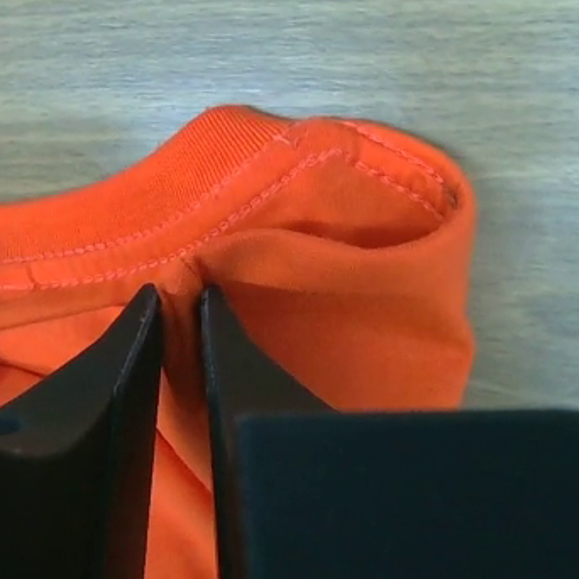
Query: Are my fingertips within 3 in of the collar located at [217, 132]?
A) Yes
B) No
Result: A
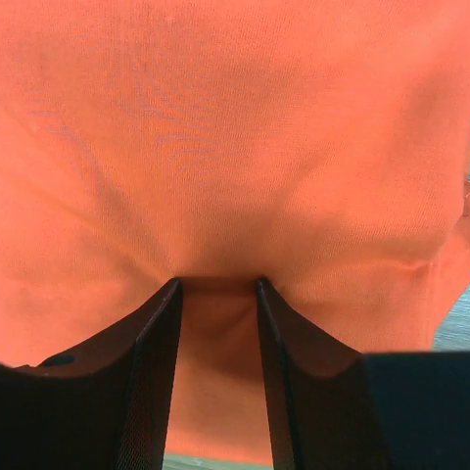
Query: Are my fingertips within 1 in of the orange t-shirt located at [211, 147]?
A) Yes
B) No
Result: B
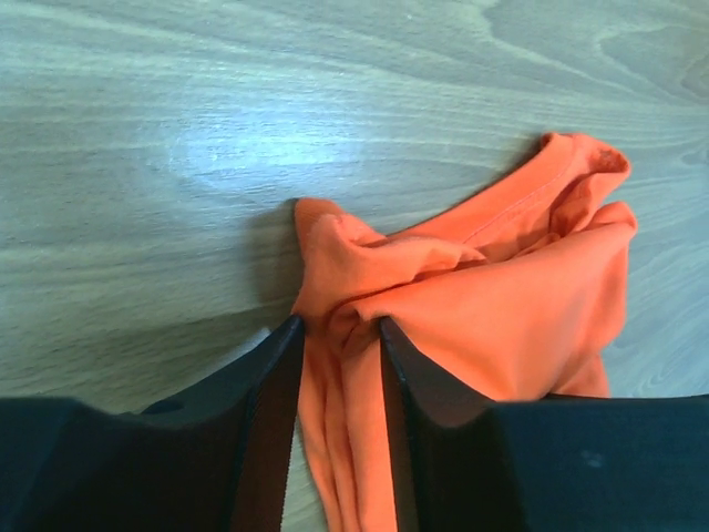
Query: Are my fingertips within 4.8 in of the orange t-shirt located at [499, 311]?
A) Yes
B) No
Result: A
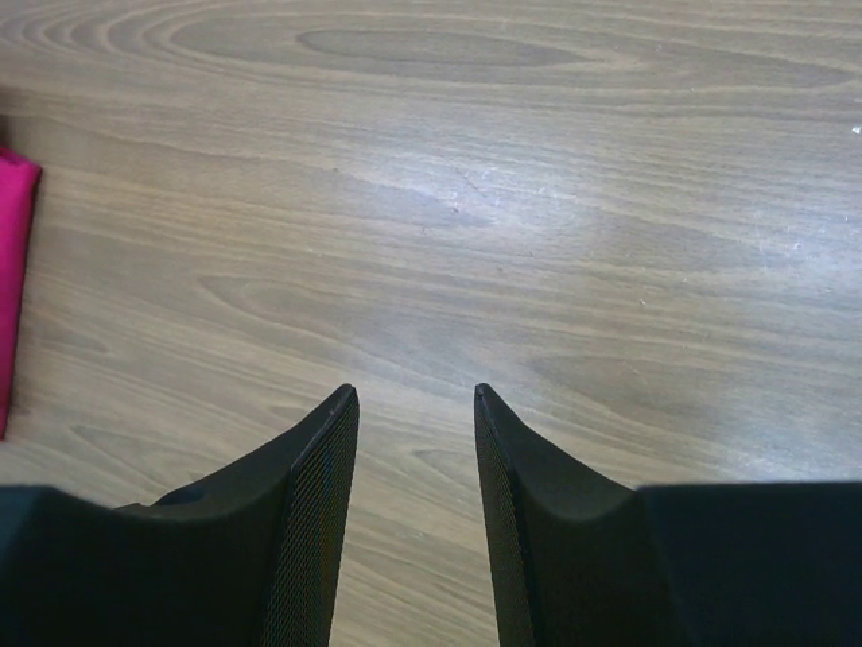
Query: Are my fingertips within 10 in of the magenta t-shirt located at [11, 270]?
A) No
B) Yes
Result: A
